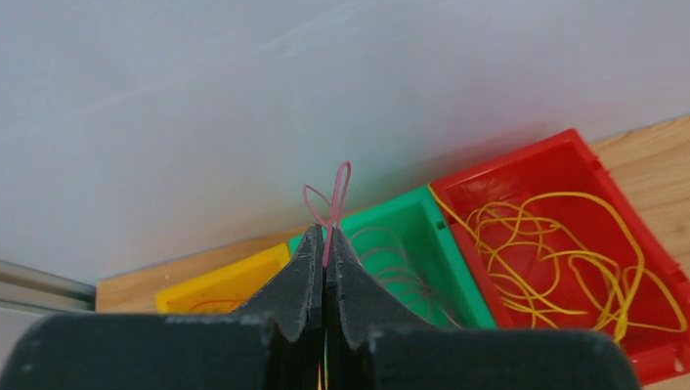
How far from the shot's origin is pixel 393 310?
0.267ft

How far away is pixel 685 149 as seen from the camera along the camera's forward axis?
1.253 ft

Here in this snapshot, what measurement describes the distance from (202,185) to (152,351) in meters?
0.31

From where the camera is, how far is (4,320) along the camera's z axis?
382 mm

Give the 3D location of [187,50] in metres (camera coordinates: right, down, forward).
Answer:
(-0.081, -0.074, 0.211)

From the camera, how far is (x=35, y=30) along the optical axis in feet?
0.60

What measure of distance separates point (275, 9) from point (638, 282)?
30.0 centimetres

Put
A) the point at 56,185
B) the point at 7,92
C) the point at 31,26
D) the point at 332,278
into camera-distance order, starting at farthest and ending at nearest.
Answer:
the point at 56,185
the point at 7,92
the point at 31,26
the point at 332,278

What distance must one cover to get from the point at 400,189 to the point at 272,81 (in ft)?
0.65

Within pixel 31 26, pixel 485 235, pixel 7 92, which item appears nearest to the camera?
pixel 31 26

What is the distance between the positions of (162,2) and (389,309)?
0.573 ft

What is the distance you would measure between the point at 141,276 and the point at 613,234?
44.2 centimetres

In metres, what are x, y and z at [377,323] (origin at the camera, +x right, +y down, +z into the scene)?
(0.006, 0.022, 0.074)

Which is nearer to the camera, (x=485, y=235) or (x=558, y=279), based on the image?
(x=558, y=279)

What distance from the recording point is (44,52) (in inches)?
7.60

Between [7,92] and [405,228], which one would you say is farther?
[405,228]

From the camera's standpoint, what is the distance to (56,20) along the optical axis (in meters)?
0.18

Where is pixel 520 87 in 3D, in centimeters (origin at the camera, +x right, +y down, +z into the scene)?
(12.4, -7.6, 30.1)

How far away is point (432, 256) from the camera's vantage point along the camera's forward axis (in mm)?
376

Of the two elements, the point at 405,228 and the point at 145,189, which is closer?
the point at 145,189

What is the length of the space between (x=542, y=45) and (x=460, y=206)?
0.473ft

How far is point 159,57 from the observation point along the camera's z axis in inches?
8.28

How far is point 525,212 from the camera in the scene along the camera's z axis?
0.38m
